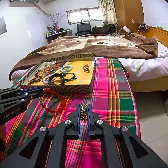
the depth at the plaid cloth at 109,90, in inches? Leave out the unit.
9
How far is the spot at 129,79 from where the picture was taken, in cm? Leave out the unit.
45
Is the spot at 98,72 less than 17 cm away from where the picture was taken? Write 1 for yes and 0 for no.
0
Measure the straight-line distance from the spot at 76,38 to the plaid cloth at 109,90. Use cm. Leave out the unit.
157
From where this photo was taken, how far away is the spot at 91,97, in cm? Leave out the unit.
21
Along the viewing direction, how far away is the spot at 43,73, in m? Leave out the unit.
0.33
